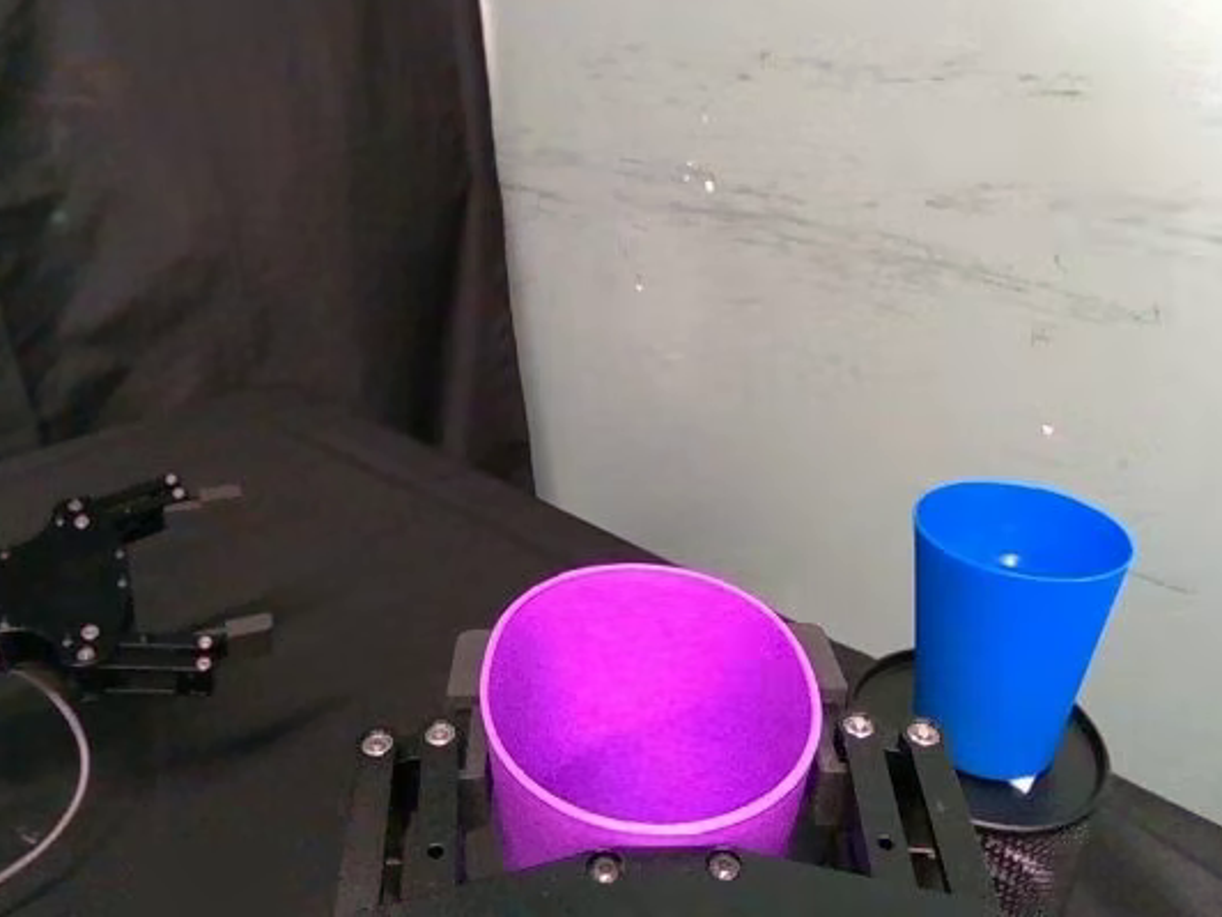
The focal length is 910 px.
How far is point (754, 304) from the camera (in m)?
0.817
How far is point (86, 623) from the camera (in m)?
0.351
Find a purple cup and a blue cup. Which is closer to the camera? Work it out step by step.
Purple cup: at (651, 697), depth ≈ 16.5 cm
Blue cup: at (981, 665), depth ≈ 27.3 cm
Depths: 16.5 < 27.3
Answer: purple cup
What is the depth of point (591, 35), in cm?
87.2
